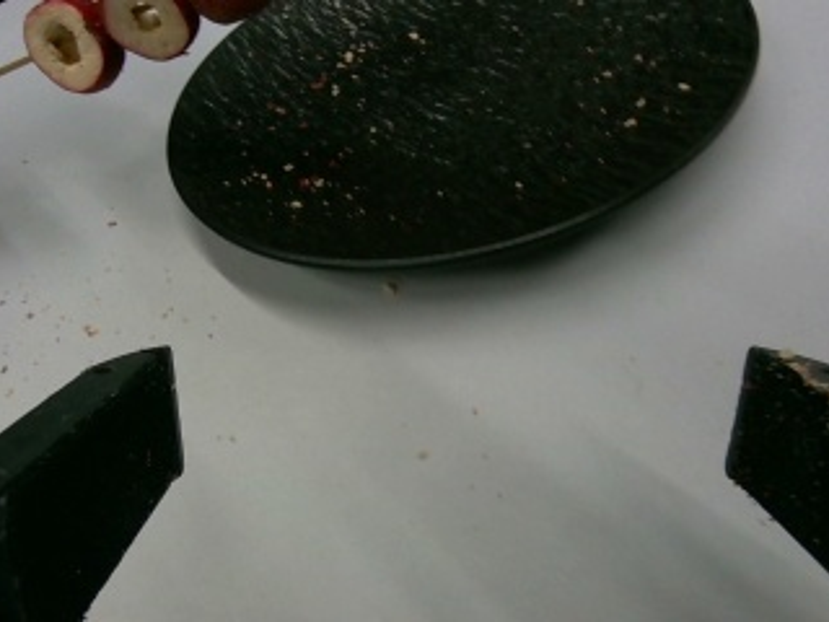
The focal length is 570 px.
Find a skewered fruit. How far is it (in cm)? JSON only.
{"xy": [120, 29], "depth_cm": 18.1}
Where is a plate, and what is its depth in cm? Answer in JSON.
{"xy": [462, 123], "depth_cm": 20.0}
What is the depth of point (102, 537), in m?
0.069
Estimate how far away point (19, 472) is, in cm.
5.7
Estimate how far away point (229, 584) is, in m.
0.131
